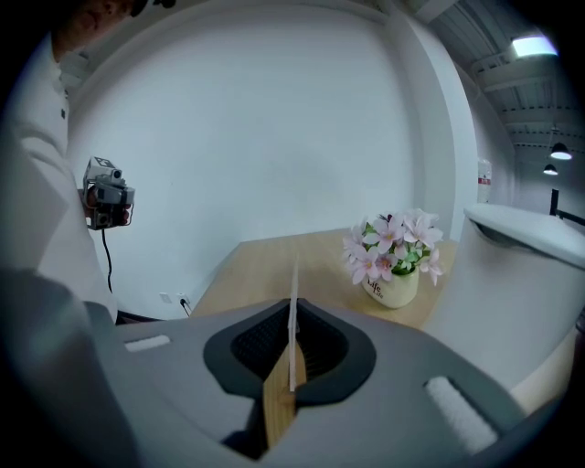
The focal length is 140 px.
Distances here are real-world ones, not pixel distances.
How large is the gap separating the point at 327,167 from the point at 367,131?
340 mm

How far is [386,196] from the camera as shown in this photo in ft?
2.387

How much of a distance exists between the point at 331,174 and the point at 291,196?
0.782 feet

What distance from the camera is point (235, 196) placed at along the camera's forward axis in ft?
2.154

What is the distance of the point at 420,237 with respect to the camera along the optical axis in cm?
16.7

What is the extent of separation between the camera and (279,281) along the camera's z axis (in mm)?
378

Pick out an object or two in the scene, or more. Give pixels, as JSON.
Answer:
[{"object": "thin white card", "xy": [292, 315]}]

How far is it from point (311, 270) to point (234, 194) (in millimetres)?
524

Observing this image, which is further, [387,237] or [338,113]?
[338,113]

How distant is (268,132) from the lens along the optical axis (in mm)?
585

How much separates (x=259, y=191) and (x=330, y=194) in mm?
366

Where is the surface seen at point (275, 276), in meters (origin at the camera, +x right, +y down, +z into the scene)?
(-0.053, 0.135, 0.404)

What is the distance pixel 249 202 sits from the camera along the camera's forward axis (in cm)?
67.2

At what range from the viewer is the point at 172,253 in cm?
70.5

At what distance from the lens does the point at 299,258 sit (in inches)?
19.48

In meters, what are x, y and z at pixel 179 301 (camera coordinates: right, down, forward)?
(-0.857, 0.525, 0.805)

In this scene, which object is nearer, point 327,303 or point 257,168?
point 327,303

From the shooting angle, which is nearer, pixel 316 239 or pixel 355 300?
pixel 355 300
